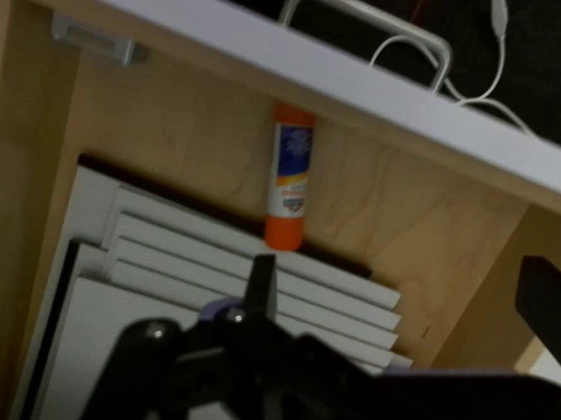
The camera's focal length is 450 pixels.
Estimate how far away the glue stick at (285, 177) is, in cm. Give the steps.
Actual size ≈ 2.3 cm
Edge pixels: (273, 176), (307, 179)
Apparent size = sqrt((307 - 273)^2 + (179 - 176)^2) = 34 px
Depth = focal length * actual size / apparent size = 450 * 2.3 / 34 = 30.4 cm
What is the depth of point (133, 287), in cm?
33.8
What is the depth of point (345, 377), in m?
0.086
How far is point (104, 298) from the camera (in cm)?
33.5
